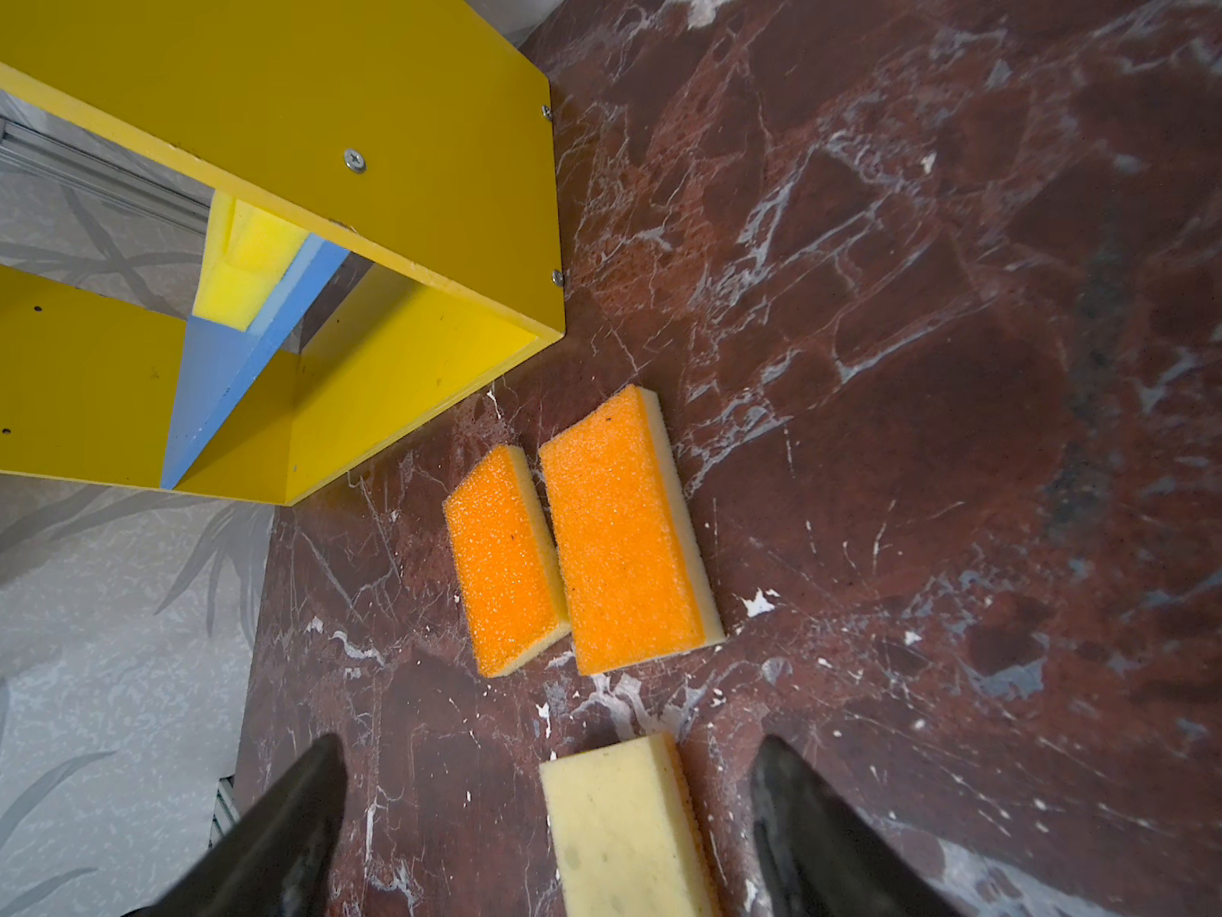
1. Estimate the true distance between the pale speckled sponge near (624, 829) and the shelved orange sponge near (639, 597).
3.5 inches
